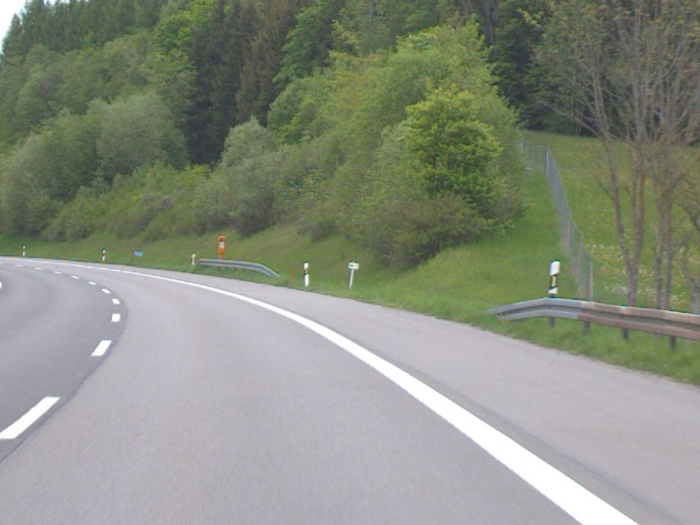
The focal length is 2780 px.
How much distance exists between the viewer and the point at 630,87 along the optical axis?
62502 mm

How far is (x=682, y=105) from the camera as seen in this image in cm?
6167

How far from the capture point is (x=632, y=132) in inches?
2480

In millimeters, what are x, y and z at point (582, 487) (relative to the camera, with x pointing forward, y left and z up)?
(17842, -1493, -1433)

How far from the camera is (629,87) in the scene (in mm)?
61870

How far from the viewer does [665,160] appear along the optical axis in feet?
206

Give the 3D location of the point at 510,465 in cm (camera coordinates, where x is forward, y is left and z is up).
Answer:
(1954, -113, -142)

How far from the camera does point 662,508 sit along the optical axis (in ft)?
53.7

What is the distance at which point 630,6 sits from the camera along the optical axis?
59.6 meters

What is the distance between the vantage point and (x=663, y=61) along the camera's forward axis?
6241cm

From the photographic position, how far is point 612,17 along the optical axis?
62.0m
